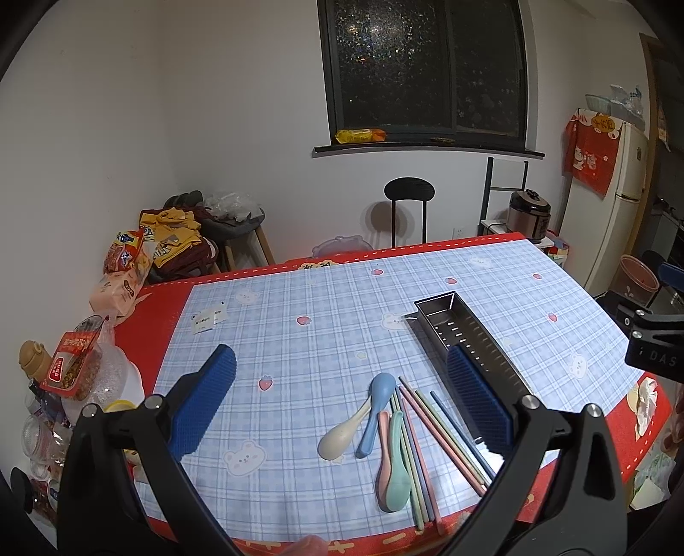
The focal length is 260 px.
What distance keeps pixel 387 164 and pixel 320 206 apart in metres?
0.421

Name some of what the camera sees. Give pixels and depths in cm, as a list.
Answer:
- mint spoon (399, 466): 27.6 cm
- cream spoon (342, 434): 31.5 cm
- blue spoon (376, 406): 35.5 cm
- checked tablecloth (299, 300): 58.8 cm

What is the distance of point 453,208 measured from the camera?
1.507 m

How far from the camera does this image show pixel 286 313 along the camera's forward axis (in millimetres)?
553

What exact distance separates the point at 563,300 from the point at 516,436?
2.188 ft

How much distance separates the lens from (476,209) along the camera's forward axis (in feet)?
5.029

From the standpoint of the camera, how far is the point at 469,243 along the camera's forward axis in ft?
2.399

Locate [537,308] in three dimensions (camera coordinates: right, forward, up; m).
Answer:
(0.451, 0.484, -0.079)

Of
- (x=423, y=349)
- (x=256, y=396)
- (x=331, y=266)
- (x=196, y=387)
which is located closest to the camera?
(x=196, y=387)

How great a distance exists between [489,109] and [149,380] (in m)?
2.074

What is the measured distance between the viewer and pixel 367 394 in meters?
0.386

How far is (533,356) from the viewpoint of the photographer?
38.8cm

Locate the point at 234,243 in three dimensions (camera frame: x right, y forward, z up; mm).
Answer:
(-594, 1370, 171)

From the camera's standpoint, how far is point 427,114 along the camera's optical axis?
1266 mm

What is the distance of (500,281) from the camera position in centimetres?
57.6

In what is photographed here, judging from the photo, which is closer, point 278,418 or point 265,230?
point 278,418

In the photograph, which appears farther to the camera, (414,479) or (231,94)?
(231,94)

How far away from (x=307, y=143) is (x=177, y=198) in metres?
0.686
